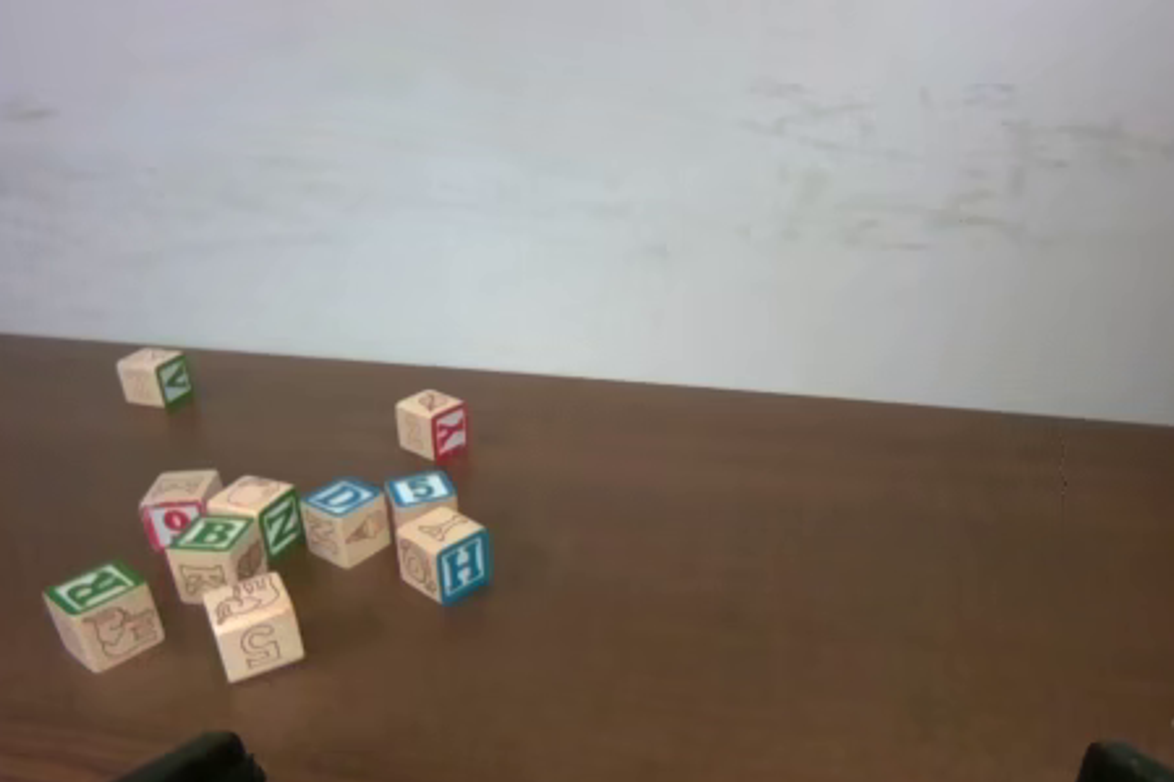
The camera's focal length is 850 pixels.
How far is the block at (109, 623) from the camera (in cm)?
36.2
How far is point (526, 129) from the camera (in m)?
0.56
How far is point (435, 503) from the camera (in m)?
0.42
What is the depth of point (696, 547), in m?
0.44
